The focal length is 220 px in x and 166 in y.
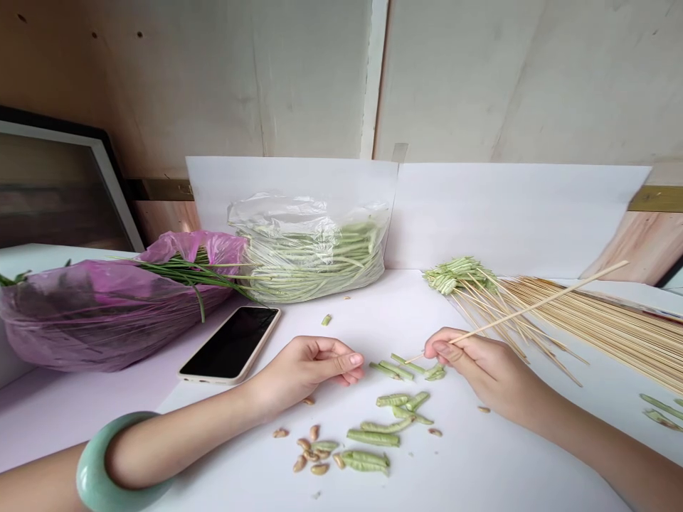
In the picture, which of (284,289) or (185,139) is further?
(185,139)

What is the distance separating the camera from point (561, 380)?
0.294 meters

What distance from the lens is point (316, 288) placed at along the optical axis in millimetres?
416

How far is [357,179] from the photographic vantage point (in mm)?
526

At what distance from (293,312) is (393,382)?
21.0 cm

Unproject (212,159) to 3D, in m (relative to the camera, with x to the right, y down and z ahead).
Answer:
(-0.312, -0.310, 0.509)

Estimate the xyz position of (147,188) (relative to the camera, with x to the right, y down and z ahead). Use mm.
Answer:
(-552, -255, 592)

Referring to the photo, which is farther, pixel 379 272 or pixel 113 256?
pixel 379 272

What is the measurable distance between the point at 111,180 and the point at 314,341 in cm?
69.1

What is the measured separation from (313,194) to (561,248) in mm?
668

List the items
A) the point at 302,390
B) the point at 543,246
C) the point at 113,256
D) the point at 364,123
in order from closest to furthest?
the point at 302,390, the point at 113,256, the point at 364,123, the point at 543,246

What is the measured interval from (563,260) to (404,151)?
0.566m

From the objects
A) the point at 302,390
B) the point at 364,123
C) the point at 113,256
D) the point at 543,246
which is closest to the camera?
the point at 302,390

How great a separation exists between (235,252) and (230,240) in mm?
34

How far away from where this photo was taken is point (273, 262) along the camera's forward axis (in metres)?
0.394

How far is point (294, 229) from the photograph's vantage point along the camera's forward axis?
0.424 m

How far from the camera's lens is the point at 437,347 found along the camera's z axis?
220mm

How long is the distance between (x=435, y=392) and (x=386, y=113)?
2.153 ft

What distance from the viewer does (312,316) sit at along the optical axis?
392 millimetres

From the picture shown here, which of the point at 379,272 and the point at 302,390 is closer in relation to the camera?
the point at 302,390

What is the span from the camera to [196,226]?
23.89 inches

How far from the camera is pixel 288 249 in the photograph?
1.325 feet

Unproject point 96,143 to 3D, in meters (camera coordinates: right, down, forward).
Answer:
(-0.539, -0.331, 0.449)
